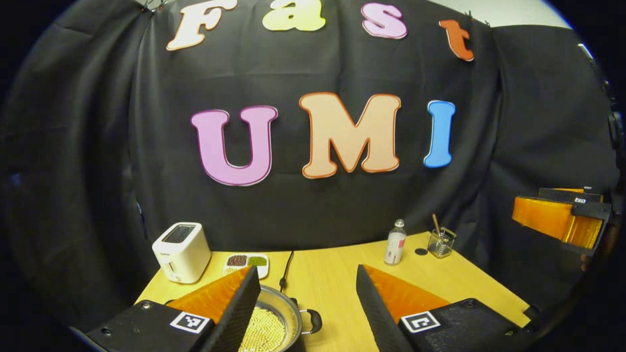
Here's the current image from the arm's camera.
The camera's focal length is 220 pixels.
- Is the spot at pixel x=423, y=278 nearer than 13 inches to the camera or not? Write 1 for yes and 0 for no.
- 0
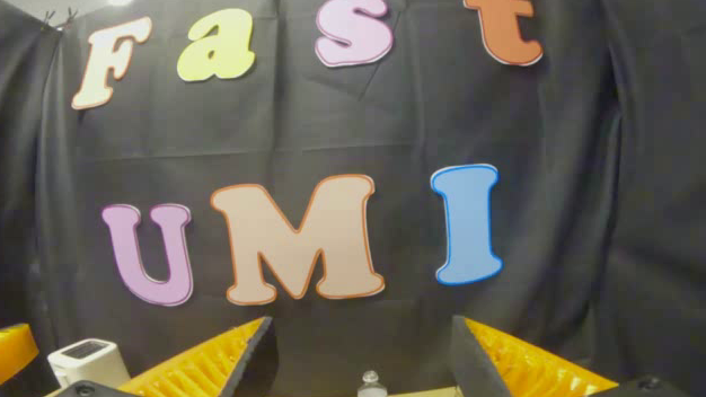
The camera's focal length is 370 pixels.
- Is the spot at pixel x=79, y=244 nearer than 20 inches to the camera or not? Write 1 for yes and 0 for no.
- 0
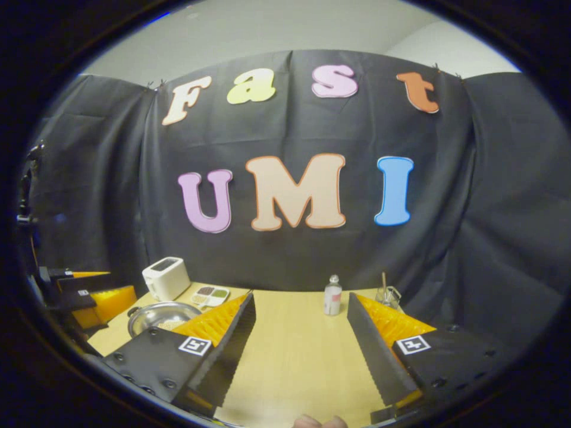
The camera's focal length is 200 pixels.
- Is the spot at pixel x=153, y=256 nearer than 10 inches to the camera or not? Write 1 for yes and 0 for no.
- 0
